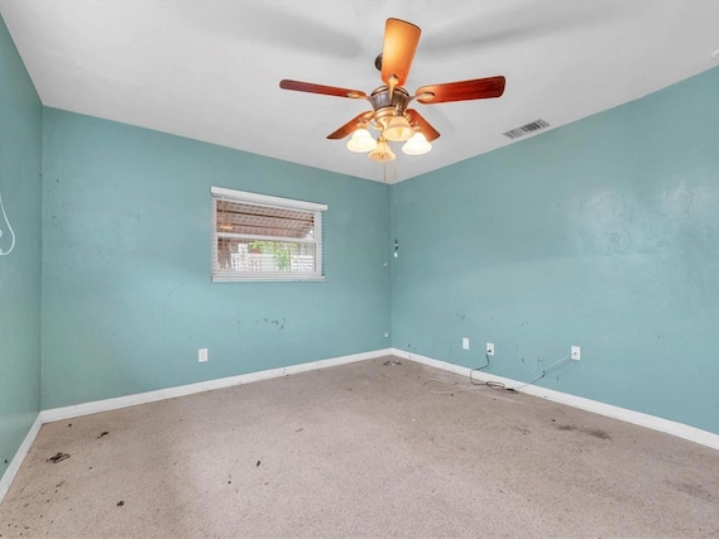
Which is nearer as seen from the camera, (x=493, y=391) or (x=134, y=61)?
(x=134, y=61)

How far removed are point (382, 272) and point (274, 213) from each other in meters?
1.61

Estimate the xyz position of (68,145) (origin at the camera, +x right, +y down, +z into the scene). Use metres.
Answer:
(-2.23, -0.95, 2.60)

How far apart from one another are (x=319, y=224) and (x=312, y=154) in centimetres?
81

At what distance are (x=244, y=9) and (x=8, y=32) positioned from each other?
128 cm

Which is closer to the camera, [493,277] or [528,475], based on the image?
[528,475]

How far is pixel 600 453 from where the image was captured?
191 cm

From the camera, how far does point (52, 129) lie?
8.35 feet

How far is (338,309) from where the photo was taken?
4.00m

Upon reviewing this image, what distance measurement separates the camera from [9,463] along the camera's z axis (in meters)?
1.76

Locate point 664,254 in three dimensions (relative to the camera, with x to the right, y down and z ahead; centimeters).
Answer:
(212, -11, 220)

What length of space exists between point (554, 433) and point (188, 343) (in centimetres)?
303

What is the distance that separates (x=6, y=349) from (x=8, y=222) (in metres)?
0.67

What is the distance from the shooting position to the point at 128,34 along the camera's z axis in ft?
5.96

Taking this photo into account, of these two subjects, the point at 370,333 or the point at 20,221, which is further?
the point at 370,333

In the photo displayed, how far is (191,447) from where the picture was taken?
2076mm

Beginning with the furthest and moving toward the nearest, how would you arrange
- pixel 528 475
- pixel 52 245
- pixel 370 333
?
pixel 370 333
pixel 52 245
pixel 528 475

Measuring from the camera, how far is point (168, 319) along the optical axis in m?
2.94

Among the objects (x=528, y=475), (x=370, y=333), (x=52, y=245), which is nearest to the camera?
(x=528, y=475)

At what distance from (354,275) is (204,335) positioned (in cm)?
182

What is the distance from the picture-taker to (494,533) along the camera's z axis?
4.41 feet

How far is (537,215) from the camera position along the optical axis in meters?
2.93

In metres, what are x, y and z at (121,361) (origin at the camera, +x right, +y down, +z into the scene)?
(-1.94, 0.75, 2.74)
